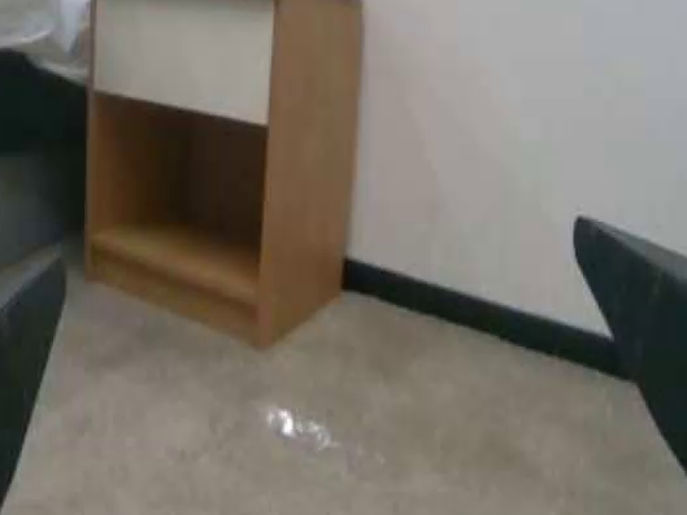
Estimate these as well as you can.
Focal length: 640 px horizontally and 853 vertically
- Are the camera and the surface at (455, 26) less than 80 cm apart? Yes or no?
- No
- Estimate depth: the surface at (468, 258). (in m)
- About 1.215 m.
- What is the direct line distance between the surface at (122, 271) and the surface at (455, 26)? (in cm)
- My estimate is 69.4 cm.
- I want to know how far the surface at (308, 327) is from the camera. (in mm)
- It's 1141 mm away.
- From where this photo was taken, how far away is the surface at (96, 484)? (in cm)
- 70.8 cm or so.
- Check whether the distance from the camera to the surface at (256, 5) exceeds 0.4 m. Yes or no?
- Yes
